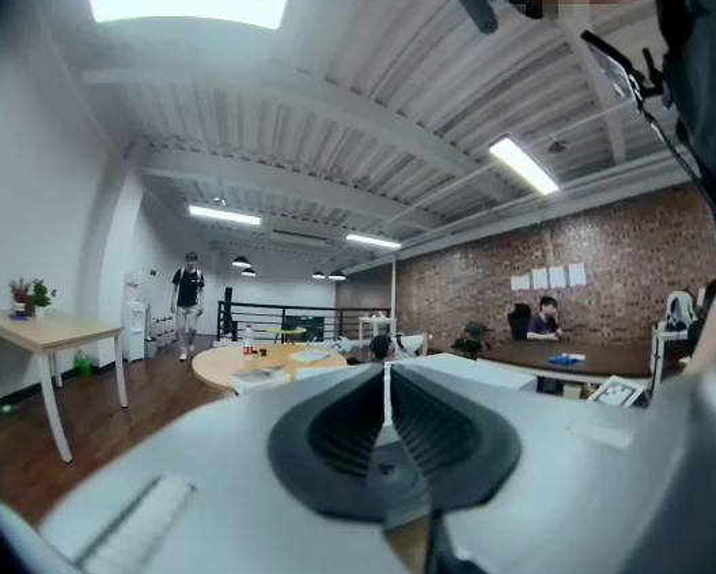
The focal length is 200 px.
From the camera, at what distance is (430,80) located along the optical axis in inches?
44.78

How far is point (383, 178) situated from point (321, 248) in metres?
2.818

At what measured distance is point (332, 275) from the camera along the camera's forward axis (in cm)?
523.2

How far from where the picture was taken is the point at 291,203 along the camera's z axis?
3728 mm

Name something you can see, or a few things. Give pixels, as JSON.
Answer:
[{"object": "brick wall", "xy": [584, 272]}]

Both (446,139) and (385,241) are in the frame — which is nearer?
(446,139)

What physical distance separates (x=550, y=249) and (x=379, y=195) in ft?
9.377

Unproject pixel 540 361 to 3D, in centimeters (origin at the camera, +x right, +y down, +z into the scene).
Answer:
(116.7, 52.5, 101.6)

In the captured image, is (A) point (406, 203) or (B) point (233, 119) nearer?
(B) point (233, 119)

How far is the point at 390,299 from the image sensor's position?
5.811 meters

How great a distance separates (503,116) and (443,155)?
2.492ft

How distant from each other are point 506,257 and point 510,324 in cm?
124.4

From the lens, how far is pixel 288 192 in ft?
8.778

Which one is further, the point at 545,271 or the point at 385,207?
the point at 385,207

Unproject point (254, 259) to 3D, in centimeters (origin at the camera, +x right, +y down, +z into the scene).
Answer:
(-261.8, -66.1, 494.6)

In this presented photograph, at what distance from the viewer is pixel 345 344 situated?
459.5 centimetres

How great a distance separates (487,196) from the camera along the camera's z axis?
2865 millimetres

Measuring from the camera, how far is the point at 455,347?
3.233 m
